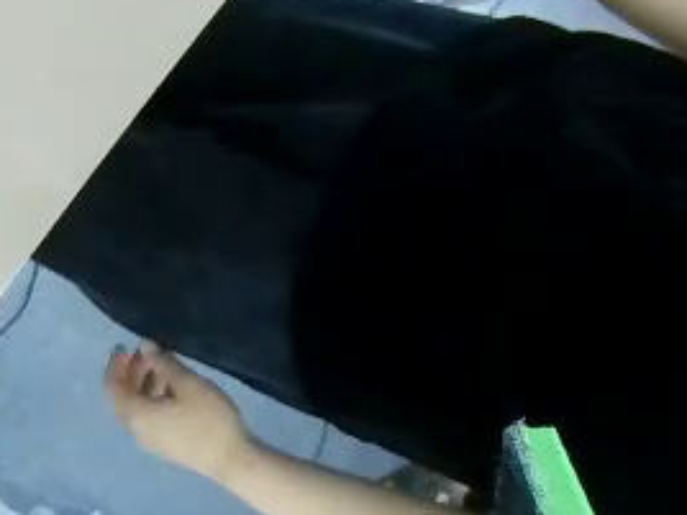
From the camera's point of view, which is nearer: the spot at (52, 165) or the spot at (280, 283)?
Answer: The spot at (52, 165).
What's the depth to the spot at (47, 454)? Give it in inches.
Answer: Approx. 64.8 inches.
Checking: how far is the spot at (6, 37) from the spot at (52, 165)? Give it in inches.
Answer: Approx. 3.2 inches.
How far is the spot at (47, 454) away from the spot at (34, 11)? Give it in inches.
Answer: Approx. 52.3 inches.
